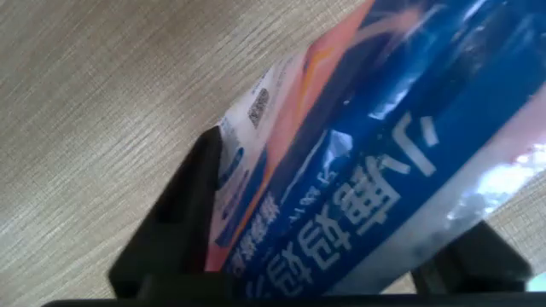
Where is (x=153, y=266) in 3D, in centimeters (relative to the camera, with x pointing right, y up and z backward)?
(-2.9, -2.8, -6.8)

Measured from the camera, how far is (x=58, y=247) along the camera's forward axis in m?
0.221

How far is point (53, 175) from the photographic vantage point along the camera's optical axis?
0.693 ft

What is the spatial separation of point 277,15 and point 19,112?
201 mm

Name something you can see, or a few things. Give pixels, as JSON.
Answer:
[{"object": "packet", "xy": [374, 162]}]

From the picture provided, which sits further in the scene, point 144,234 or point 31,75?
point 31,75

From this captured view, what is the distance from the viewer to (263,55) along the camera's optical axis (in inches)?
7.35

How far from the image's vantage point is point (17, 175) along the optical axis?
213 millimetres

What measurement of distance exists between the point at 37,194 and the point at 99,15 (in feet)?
0.470

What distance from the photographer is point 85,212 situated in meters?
0.215

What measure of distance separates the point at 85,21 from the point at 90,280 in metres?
0.198

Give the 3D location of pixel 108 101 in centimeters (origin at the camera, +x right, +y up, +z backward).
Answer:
(-11.7, 3.7, -19.9)

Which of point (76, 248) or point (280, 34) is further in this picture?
point (76, 248)

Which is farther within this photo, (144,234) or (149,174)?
(149,174)

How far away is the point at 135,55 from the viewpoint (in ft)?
0.631

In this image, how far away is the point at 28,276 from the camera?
0.227 metres

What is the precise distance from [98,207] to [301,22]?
202 mm

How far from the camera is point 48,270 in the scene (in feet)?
0.738
